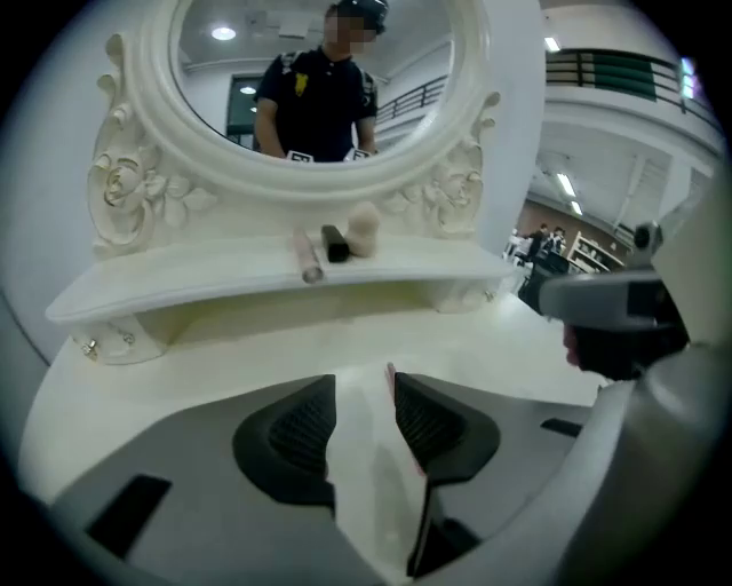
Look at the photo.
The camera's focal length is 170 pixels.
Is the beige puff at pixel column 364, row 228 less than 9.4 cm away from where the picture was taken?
no
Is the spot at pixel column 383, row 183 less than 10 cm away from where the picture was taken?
no
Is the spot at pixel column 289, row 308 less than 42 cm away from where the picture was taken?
yes
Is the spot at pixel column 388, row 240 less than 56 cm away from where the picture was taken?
yes
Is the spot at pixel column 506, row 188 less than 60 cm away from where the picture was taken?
yes
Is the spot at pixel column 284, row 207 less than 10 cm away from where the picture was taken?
no
